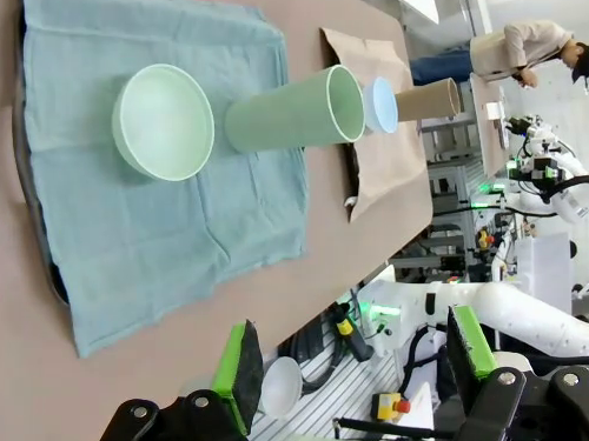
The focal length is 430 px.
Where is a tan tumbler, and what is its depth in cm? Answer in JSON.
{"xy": [431, 100], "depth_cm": 92.3}
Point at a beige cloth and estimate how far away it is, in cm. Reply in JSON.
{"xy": [389, 158], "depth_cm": 95.8}
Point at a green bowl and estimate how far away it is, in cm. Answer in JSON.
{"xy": [164, 129], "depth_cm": 42.8}
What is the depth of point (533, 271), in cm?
253.1
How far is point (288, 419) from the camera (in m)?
0.780
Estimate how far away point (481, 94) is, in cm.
235.4
